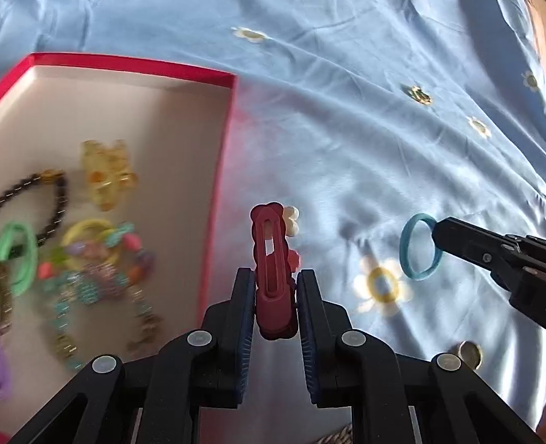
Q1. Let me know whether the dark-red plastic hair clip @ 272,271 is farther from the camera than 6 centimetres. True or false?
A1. True.

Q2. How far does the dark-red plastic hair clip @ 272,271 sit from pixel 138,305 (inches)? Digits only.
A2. 3.1

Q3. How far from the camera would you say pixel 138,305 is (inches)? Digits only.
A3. 5.9

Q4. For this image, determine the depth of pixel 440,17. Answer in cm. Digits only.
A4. 42.8

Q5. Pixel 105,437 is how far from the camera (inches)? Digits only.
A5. 1.9

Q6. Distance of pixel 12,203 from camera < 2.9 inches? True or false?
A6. False.

